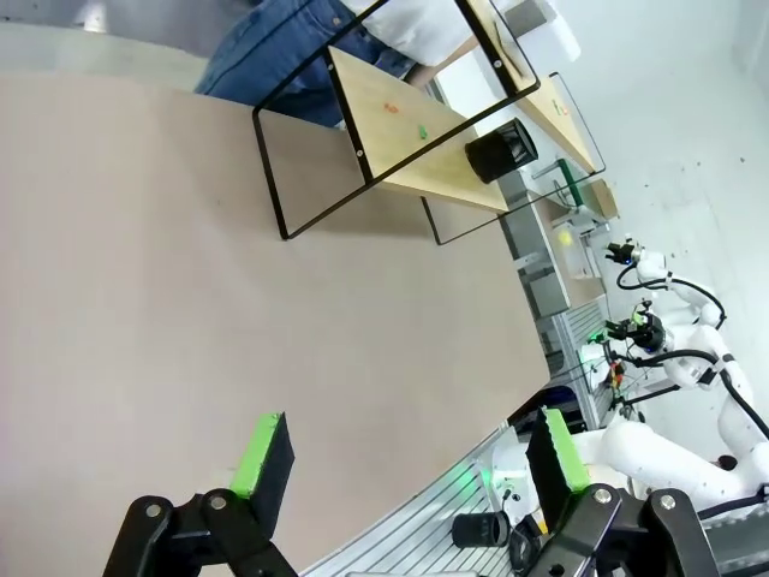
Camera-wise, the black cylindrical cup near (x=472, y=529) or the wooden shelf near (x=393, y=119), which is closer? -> wooden shelf
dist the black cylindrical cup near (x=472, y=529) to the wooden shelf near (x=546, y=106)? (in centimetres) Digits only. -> 80.0
